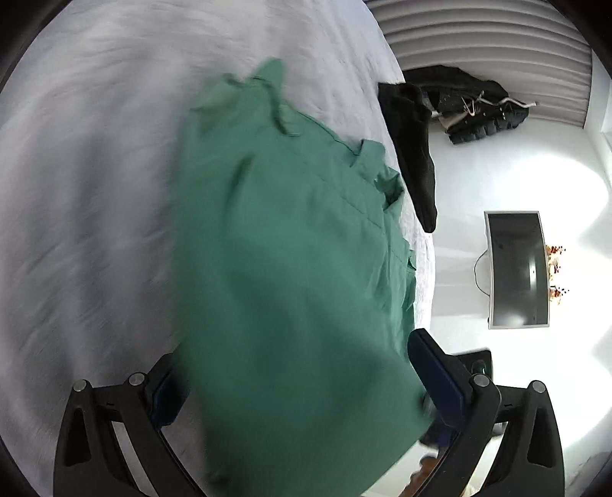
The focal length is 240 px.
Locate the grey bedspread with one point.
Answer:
[84, 199]

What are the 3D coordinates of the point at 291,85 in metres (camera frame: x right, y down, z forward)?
(-0.015, -0.154, 0.164)

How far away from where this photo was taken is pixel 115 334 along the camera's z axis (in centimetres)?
7.2

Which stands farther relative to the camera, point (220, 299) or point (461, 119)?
point (461, 119)

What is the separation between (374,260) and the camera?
0.26 m

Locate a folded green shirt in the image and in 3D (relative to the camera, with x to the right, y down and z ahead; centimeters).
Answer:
(291, 268), at (-1.0, 0.4, 14.5)

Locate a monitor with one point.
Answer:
(516, 268)

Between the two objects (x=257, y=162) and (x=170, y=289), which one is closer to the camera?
(x=170, y=289)

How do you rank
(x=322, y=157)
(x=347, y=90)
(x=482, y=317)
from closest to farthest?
(x=322, y=157)
(x=347, y=90)
(x=482, y=317)

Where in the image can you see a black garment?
(413, 153)

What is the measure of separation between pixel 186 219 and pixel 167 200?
14 mm

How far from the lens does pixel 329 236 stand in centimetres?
19.0

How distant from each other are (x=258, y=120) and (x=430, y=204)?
1.828 ft

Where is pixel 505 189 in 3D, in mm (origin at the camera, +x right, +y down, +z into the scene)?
(1281, -473, 1081)

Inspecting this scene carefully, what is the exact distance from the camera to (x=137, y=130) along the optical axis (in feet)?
0.26

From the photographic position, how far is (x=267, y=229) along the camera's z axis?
13.7cm

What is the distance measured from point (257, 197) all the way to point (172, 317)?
8.2 cm

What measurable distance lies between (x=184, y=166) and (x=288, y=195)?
0.07 metres

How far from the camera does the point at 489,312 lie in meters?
0.98

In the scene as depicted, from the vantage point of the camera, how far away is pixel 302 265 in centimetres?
15.4

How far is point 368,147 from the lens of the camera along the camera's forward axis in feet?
0.84
